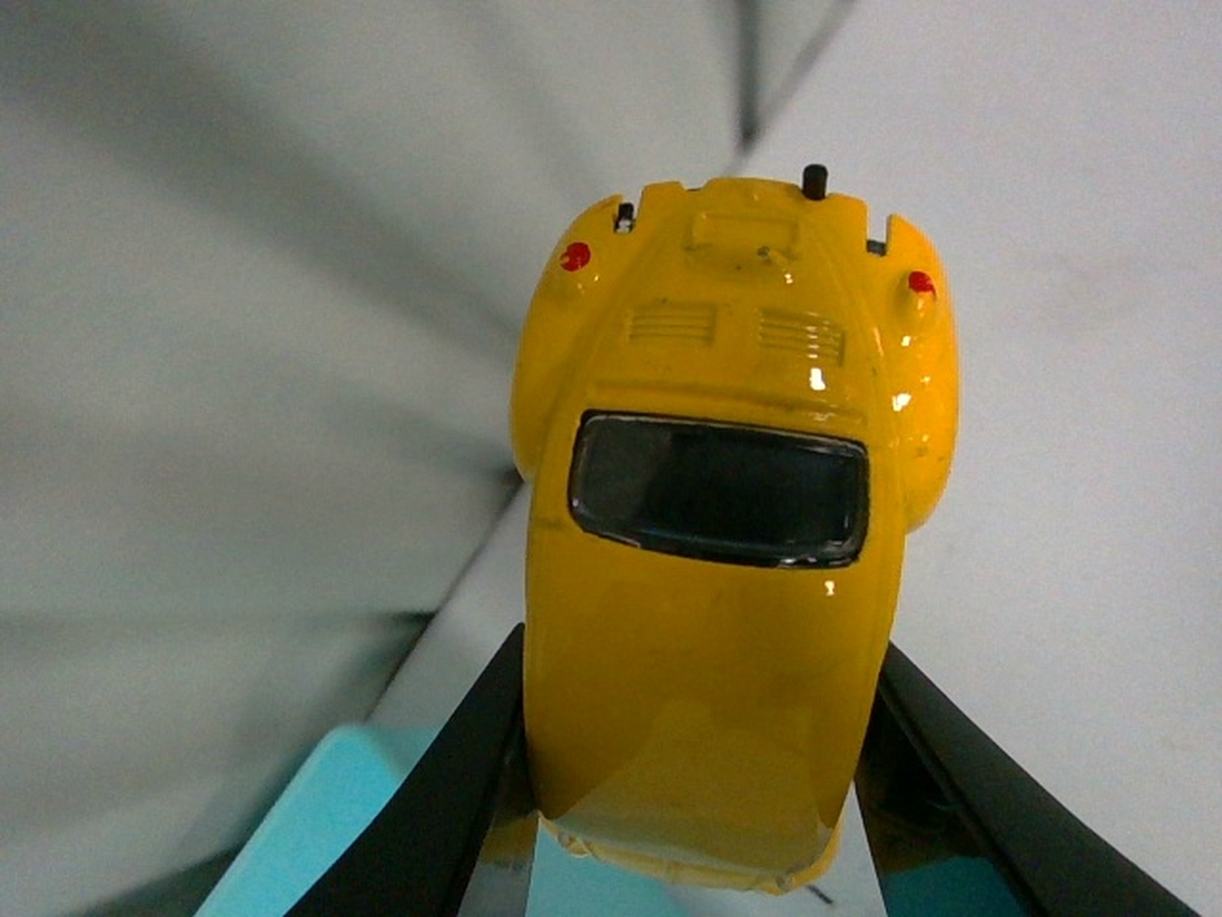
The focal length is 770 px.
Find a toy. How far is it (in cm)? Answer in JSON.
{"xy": [736, 381], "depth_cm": 7.2}
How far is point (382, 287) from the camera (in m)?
0.207
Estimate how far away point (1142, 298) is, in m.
0.287
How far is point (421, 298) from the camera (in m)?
0.222
